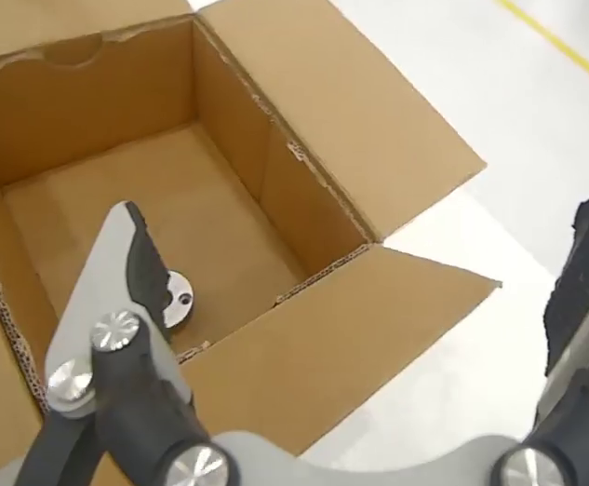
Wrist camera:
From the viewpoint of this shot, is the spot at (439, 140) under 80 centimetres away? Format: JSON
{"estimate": true}

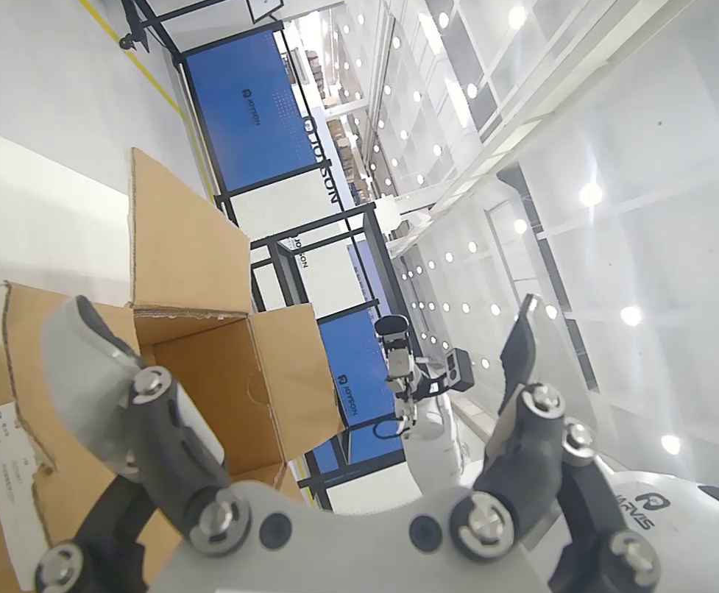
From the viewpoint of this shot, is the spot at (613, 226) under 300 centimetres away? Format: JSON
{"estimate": false}

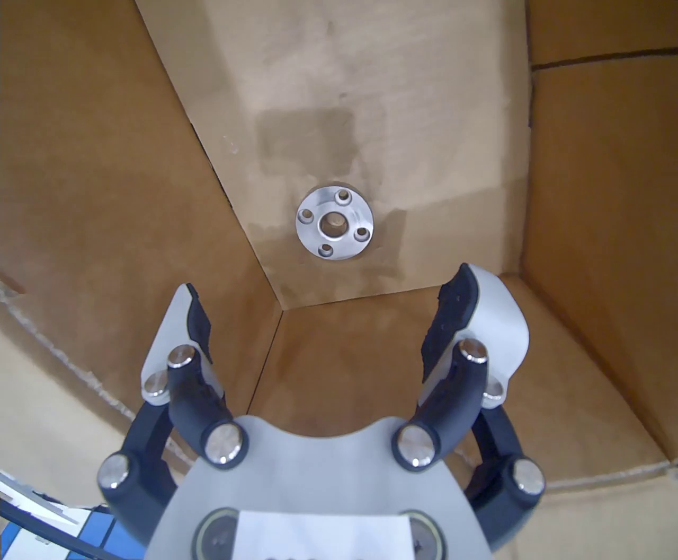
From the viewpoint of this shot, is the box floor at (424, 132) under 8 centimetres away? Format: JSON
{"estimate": false}

